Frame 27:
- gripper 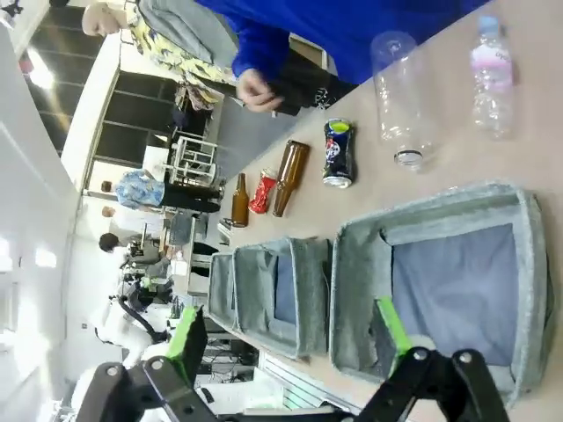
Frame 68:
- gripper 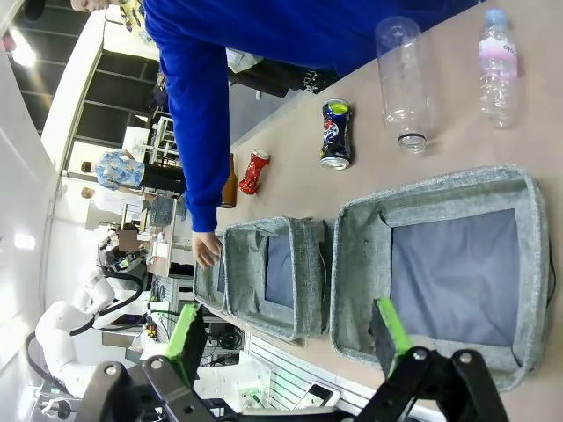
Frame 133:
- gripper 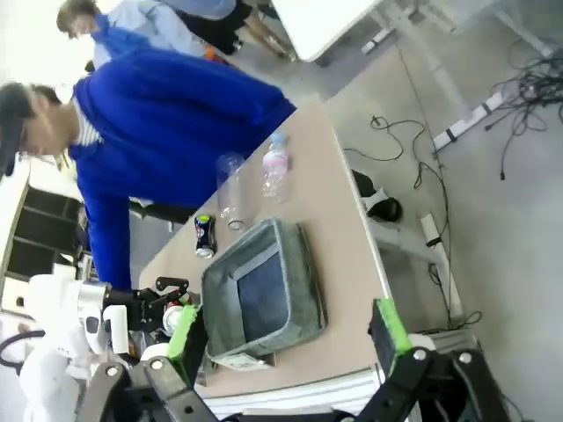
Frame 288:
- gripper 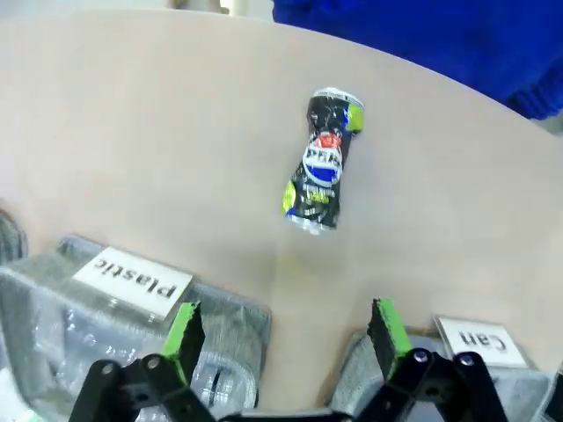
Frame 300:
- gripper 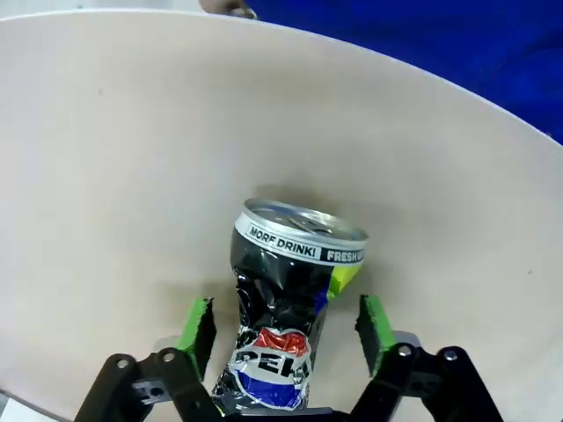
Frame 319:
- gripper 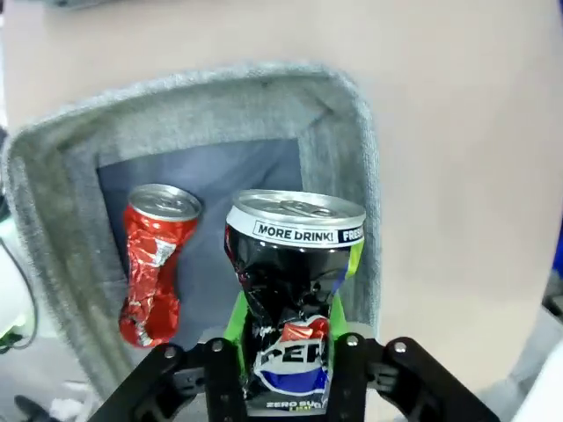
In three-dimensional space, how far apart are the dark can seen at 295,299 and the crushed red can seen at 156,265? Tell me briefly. 13 cm or so.
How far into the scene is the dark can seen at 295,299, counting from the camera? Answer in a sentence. The camera is 11 cm from the dark can seen at 295,299.
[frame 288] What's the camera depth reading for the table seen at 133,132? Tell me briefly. Depth: 33 cm.
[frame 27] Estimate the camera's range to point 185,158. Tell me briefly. Close to 540 cm.
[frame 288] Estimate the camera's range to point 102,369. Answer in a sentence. Point 102,369 sits about 8 cm away.
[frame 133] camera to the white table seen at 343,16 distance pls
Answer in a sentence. It's roughly 75 cm from the lens.
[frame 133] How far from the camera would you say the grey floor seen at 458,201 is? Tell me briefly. About 110 cm.
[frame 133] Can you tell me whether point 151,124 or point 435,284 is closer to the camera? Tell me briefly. Looks like point 151,124.
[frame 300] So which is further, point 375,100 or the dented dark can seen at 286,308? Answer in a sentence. My answer is point 375,100.
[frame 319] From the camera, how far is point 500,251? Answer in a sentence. That's 29 cm.
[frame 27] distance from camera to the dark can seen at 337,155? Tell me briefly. About 57 cm.
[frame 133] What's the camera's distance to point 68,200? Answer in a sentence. Point 68,200 sits about 619 cm away.
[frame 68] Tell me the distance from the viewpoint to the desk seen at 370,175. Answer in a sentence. Its depth is about 53 cm.
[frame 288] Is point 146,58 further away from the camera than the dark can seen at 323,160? Yes.
